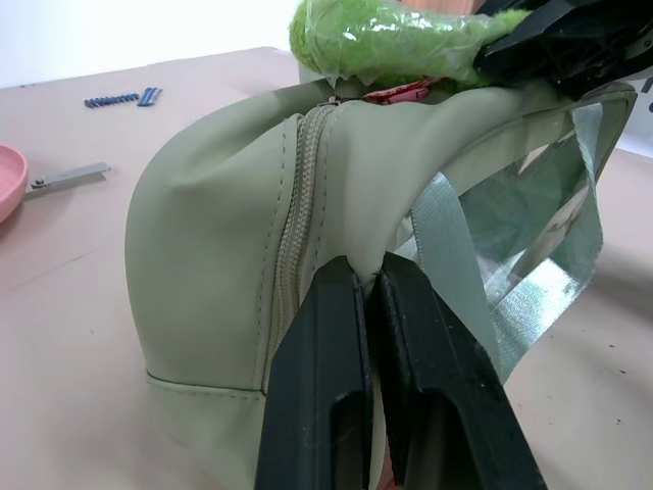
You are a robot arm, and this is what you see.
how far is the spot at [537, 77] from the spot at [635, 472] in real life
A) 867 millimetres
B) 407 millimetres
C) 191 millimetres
C)

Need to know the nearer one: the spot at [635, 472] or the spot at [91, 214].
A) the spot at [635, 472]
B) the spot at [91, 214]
A)

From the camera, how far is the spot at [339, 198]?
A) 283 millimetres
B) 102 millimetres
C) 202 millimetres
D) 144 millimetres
B)

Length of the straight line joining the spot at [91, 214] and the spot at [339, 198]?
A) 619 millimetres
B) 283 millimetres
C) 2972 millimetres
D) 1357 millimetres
B)

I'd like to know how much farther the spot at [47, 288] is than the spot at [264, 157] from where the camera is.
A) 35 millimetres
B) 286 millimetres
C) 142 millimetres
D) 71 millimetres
C)

